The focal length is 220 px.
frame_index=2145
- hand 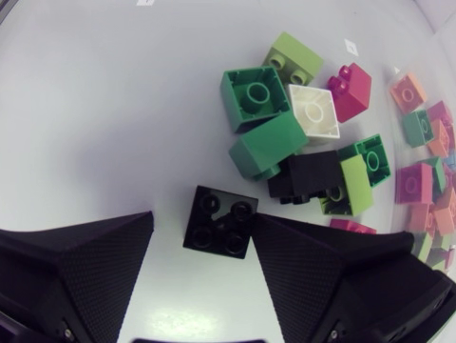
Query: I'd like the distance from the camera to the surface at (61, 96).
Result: Looks like 111mm.
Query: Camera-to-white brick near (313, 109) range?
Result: The camera is 119mm from the white brick near (313, 109).
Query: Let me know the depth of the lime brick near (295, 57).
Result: It's about 110mm away.
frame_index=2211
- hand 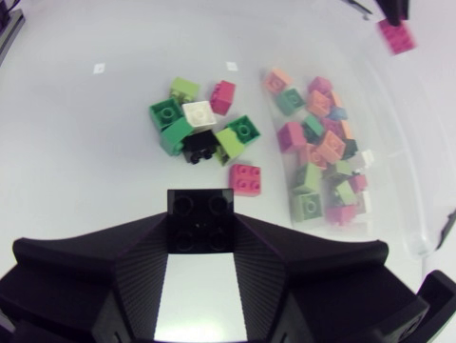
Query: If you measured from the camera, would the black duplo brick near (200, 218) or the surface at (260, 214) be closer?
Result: The black duplo brick near (200, 218) is closest.
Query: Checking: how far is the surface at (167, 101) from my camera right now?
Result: Looks like 231mm.
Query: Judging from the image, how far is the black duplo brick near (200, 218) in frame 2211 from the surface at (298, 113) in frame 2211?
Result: Close to 185mm.
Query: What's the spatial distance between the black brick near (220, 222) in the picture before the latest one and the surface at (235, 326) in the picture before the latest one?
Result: I get 78mm.
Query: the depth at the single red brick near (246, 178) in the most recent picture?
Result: The single red brick near (246, 178) in the most recent picture sits about 236mm away.
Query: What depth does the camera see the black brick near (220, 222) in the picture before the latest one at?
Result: Somewhere near 100mm.
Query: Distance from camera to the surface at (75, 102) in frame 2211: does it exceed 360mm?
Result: no
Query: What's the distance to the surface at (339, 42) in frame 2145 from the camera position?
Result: Its depth is about 163mm.
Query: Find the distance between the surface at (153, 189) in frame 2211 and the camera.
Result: About 220mm.
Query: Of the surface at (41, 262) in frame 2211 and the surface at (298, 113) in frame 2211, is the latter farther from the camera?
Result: yes
